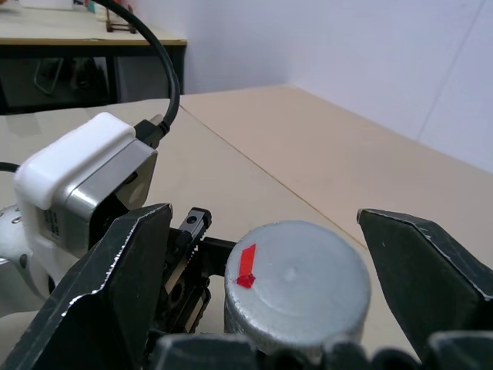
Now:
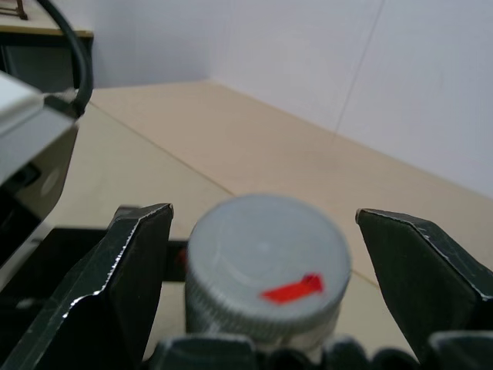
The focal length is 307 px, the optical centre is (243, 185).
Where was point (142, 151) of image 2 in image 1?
[220, 155]
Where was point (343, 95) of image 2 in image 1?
[433, 103]
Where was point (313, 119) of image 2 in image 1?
[395, 127]
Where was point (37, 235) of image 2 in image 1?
hidden
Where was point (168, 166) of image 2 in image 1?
[241, 171]
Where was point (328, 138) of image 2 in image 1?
[411, 148]
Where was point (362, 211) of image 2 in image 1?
on the gripper
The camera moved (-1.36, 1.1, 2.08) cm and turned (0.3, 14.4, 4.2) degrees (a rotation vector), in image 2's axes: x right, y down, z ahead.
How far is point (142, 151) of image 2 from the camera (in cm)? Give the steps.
In image 1: (220, 155)
Lens distortion: small
Without the rotation = (220, 155) rotated by (-0.3, -14.4, -4.2) degrees = (137, 160)
Parallax in y = 160 - 151 = 9 px, too small to triangulate
Depth ≈ 45.2 cm
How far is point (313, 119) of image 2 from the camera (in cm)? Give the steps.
In image 1: (395, 127)
Lens distortion: small
Without the rotation = (395, 127) rotated by (-0.3, -14.4, -4.2) degrees = (304, 126)
Parallax in x = 304 - 313 = -9 px, too small to triangulate
Depth ≈ 72.8 cm
